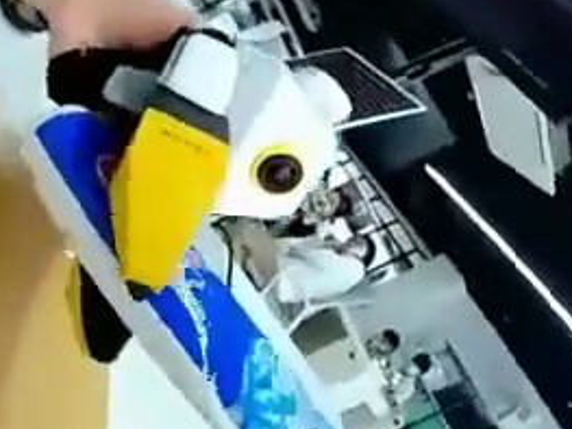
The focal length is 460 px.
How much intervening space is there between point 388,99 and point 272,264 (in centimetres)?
200.0

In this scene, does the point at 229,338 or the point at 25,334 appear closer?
the point at 229,338

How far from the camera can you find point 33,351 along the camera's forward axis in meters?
0.171

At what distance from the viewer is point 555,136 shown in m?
2.850

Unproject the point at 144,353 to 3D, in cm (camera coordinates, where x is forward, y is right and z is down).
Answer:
(31.9, -10.5, 10.2)

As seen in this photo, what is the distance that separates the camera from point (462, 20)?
0.653 m

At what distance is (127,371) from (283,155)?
184 millimetres

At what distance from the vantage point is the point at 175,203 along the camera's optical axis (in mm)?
105

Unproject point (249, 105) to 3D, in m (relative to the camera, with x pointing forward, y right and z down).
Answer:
(0.196, -0.016, -0.047)

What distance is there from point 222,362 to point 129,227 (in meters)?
0.039

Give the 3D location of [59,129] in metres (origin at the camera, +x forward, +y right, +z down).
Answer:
(0.118, -0.064, -0.025)

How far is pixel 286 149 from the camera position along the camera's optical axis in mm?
208

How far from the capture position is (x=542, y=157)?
3.056m

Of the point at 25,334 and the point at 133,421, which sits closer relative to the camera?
the point at 25,334

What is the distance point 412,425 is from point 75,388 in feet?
13.059

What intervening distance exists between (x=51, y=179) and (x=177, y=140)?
0.116ft

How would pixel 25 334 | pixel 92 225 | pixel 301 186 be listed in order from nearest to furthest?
pixel 92 225 → pixel 25 334 → pixel 301 186

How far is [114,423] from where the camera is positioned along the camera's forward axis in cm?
23.7

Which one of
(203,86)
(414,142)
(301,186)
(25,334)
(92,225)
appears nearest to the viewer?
(92,225)

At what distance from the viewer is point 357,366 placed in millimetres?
3410

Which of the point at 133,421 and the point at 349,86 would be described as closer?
the point at 133,421

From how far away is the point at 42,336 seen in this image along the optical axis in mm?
183

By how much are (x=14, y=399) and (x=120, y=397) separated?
12.1cm
